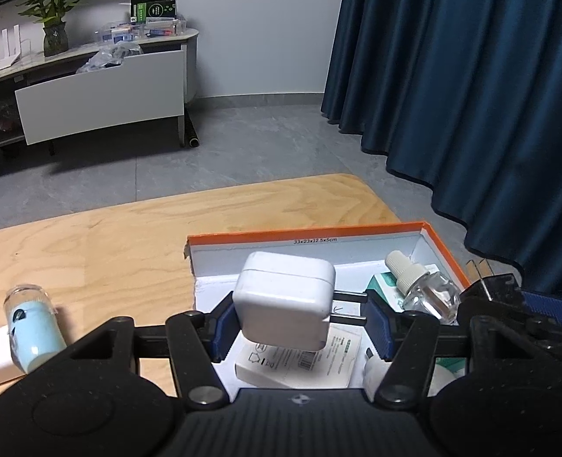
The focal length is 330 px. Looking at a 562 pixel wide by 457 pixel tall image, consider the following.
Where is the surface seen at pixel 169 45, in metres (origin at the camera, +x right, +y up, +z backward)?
(-0.389, 0.617, -0.930)

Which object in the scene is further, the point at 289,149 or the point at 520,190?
the point at 289,149

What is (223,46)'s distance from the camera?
1320 mm

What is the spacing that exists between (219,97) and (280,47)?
38.8cm

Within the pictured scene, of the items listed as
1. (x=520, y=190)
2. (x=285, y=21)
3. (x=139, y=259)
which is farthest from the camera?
(x=285, y=21)

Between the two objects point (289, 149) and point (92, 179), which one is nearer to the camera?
point (92, 179)

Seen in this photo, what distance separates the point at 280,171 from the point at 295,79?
69.6cm

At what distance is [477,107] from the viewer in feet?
2.646

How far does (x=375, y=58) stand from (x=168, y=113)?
87.3cm

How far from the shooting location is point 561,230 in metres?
0.661

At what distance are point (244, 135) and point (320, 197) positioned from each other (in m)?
1.030

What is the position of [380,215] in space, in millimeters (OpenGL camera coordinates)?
(121, 16, -382)

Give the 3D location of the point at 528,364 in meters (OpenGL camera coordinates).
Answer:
(0.057, -0.032, -0.054)

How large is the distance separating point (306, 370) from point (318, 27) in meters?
1.607

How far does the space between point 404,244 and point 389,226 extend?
3.4 cm

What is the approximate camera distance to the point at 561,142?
0.594 meters

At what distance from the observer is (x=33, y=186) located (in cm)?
95.9

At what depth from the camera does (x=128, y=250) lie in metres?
0.298

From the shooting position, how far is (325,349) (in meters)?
0.208

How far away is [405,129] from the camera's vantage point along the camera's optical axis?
1099 mm

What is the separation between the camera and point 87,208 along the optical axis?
0.909 metres

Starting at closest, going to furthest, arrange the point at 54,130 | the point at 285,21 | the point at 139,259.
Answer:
the point at 139,259 → the point at 54,130 → the point at 285,21

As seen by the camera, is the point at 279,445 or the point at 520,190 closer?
the point at 279,445
